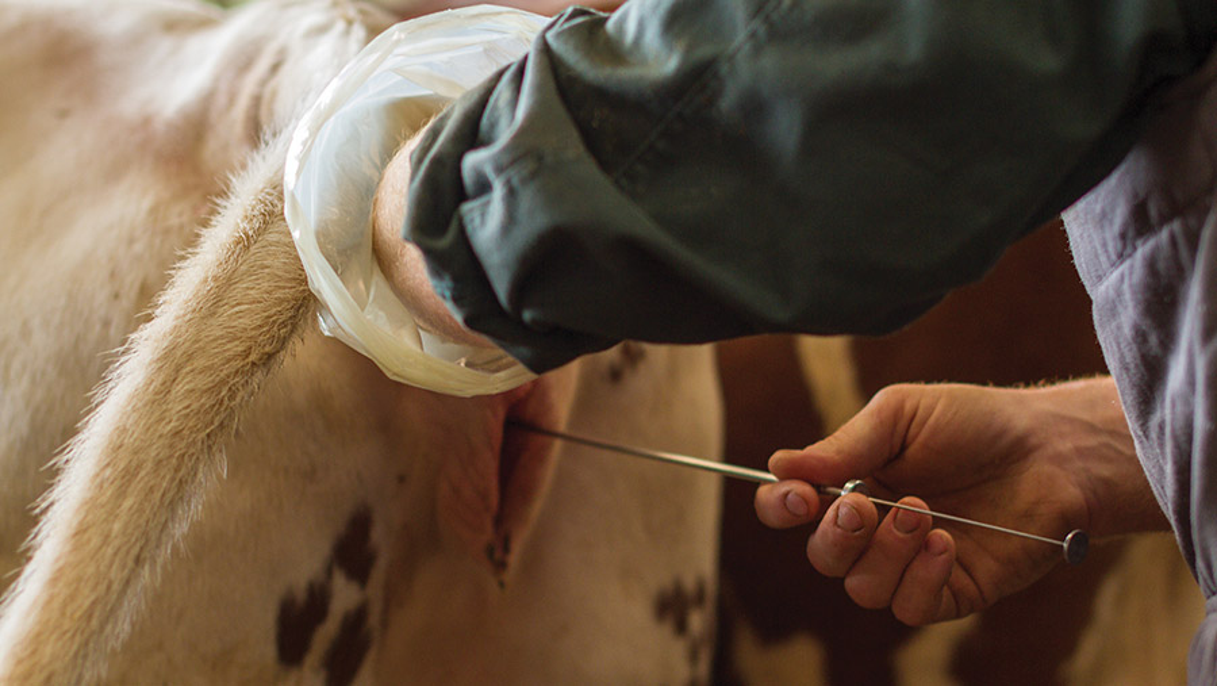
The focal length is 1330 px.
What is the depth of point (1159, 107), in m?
0.420
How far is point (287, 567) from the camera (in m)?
0.508
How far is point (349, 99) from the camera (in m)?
0.473
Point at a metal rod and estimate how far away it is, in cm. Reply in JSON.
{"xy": [763, 476], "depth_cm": 53.3}
